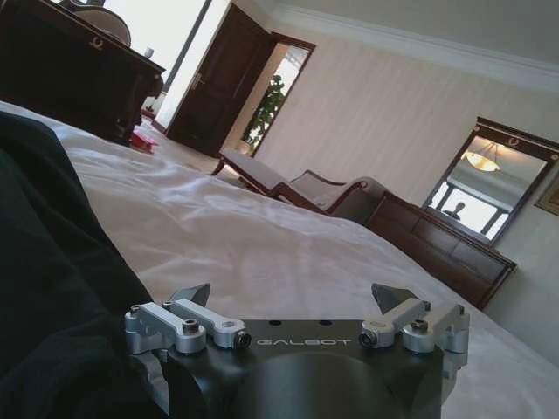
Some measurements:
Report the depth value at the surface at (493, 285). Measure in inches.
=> 98.1 in
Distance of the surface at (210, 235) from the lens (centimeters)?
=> 49.2 cm
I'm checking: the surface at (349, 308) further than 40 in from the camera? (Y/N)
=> N
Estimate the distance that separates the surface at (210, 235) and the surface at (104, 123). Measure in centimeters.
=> 319.8 cm
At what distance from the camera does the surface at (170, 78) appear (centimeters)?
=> 496.9 cm
